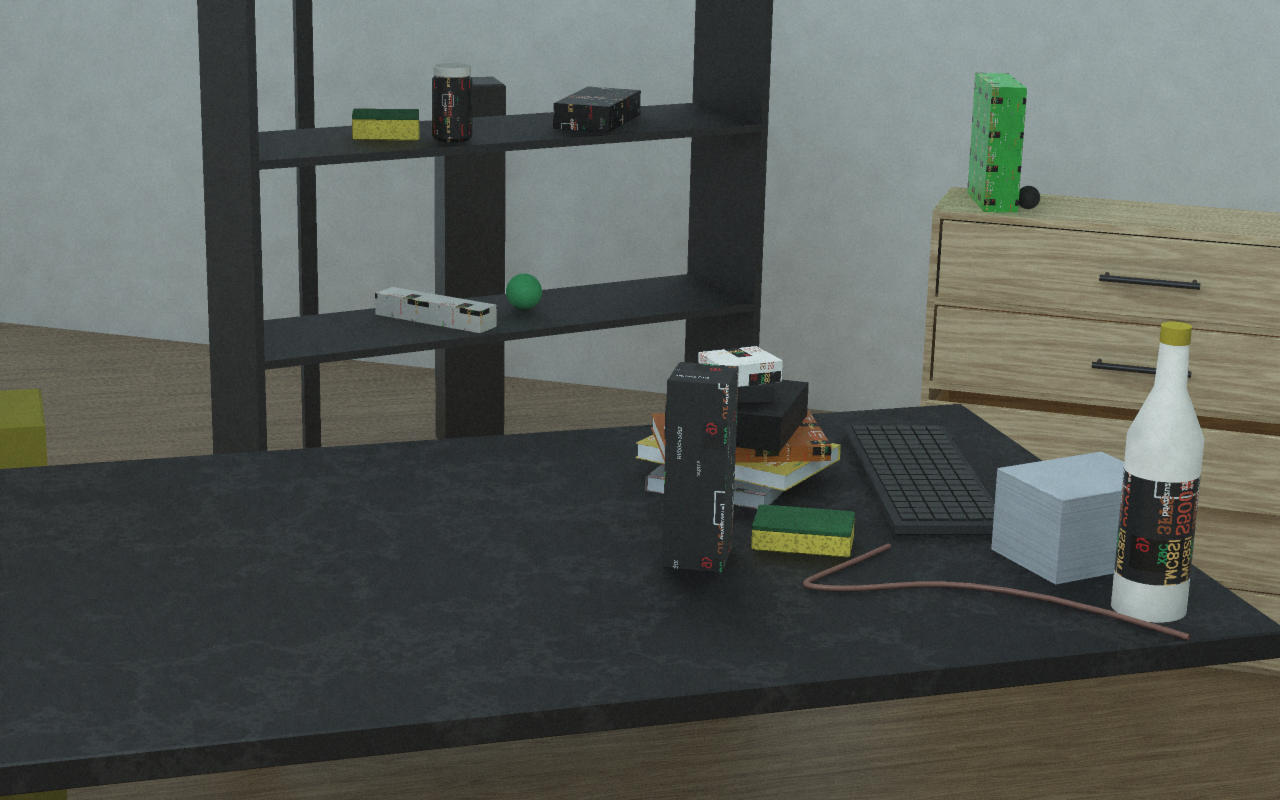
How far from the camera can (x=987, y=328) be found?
3.706m

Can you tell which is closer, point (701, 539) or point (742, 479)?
point (701, 539)

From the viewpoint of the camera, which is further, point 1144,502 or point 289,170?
point 289,170

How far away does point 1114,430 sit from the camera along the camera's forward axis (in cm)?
362.9

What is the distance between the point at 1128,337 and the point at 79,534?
1.919 metres

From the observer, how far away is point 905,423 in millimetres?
2834

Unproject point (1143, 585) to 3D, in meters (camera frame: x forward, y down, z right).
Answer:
(2.206, 0.187, 0.508)

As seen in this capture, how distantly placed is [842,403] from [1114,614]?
2922mm

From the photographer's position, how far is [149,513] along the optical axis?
8.030 feet

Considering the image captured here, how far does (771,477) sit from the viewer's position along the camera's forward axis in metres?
2.522

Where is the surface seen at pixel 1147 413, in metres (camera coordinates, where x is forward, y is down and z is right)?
(2.176, 0.013, 0.505)

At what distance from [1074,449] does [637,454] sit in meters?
1.214

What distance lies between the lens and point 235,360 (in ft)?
10.904

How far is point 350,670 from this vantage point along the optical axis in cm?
205.5

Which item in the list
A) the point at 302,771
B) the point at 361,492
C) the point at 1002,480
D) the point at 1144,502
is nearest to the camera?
the point at 1144,502

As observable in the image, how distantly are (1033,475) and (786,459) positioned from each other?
324 millimetres

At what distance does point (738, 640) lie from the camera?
214.5cm
